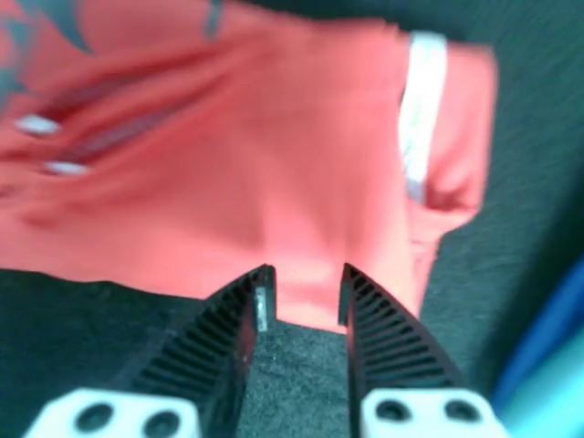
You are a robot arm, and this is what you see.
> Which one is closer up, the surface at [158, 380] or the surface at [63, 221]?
the surface at [158, 380]
